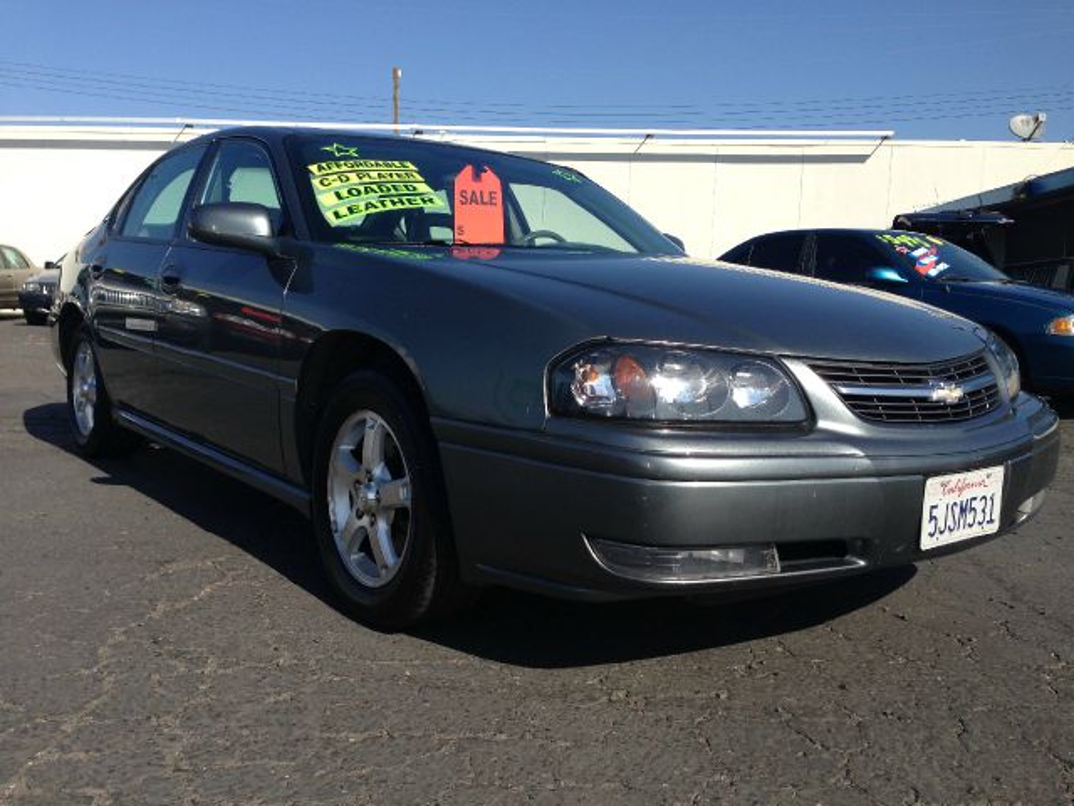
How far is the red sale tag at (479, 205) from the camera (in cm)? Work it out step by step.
Edges: (472, 164), (472, 245)
Real size: about 29.5 cm
Apparent size = 245 - 164 = 81 px
Focal length: about 1070 px
Depth = focal length * real size / apparent size = 1070 * 29.5 / 81 = 389.7 cm
